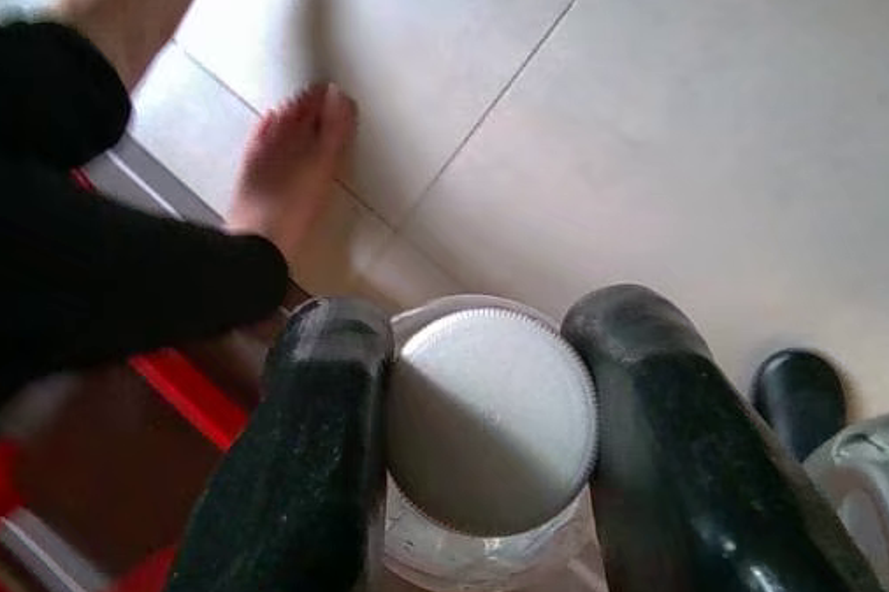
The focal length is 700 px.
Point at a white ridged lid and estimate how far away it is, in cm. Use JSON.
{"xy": [491, 396], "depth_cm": 8.3}
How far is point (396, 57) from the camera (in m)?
0.645
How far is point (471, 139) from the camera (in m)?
0.636
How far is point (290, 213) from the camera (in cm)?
60.2
